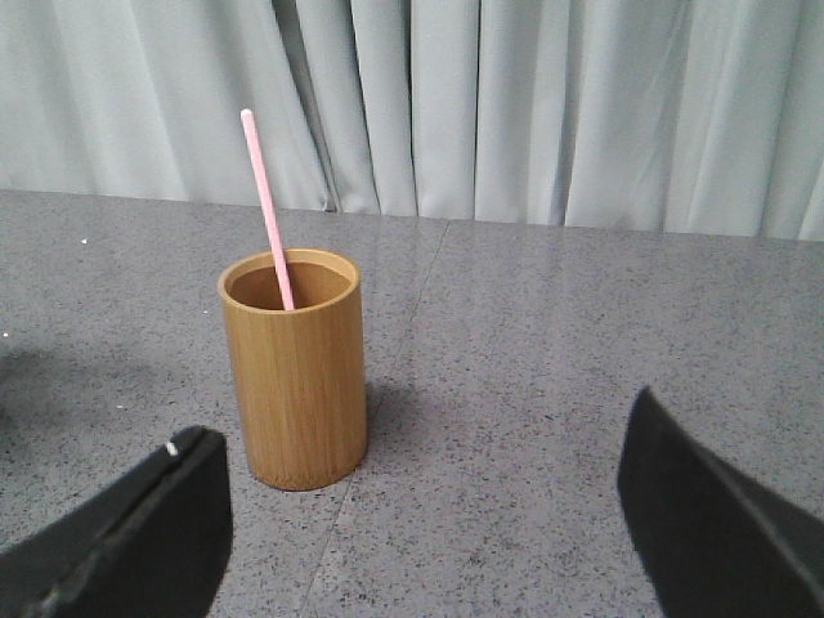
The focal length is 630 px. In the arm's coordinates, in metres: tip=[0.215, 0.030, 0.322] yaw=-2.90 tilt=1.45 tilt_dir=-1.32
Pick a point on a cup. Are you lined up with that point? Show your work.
Cup: pixel (296, 359)
Spot straight below the gripper: below the picture
Gap right in the picture ≈ -0.071 m
Gap up in the picture ≈ 0.204 m
Picture right, in the arm's axes = (cos(yaw), sin(yaw)) = (cos(-2.90), sin(-2.90)) = (-0.971, -0.239)
Picture up, in the arm's axes = (-sin(yaw), cos(yaw)) = (0.239, -0.971)
Move = gap right × picture right + gap up × picture up = -0.071 × (-0.971, -0.239) + 0.204 × (0.239, -0.971) = (0.118, -0.181) m
New position = tip + move = (0.215, 0.030) + (0.118, -0.181) = (0.333, -0.151) m
Distance to move = √(0.118² + (-0.181)²) = 0.216 m
Lined up (within 0.02 m)? 0.216 ≥ 0.02, so no
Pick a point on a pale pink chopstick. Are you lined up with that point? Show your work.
Pale pink chopstick: pixel (285, 292)
Spot straight below the gripper: below the picture
Gap right in the picture ≈ -0.084 m
Gap up in the picture ≈ 0.252 m
Picture right, in the arm's axes = (cos(yaw), sin(yaw)) = (cos(-2.90), sin(-2.90)) = (-0.971, -0.239)
Picture up, in the arm's axes = (-sin(yaw), cos(yaw)) = (0.239, -0.971)
Move = gap right × picture right + gap up × picture up = -0.084 × (-0.971, -0.239) + 0.252 × (0.239, -0.971) = (0.142, -0.225) m
New position = tip + move = (0.215, 0.030) + (0.142, -0.225) = (0.357, -0.195) m
Distance to move = √(0.142² + (-0.225)²) = 0.266 m
Lined up (within 0.02 m)? 0.266 ≥ 0.02, so no
